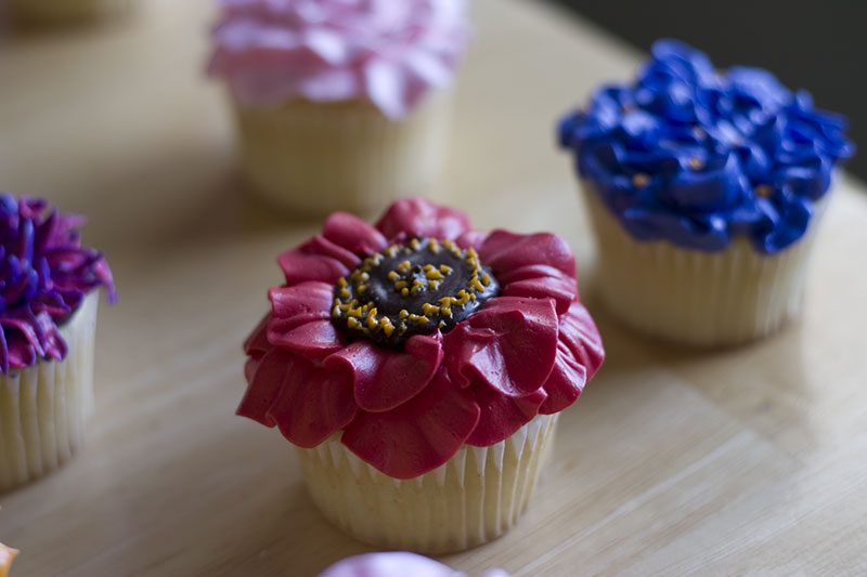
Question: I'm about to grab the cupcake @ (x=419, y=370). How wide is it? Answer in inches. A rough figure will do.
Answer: 3 in

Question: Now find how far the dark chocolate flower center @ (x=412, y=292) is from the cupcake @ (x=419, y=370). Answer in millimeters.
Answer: 21 mm

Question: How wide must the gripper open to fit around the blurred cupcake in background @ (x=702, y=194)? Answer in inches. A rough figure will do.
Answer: 3 in

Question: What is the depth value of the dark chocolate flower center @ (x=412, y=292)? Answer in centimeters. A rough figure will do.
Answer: 33 cm

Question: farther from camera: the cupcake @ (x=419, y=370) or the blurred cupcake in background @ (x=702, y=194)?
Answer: the blurred cupcake in background

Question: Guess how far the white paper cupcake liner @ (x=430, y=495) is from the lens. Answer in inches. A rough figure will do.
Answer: 13 in

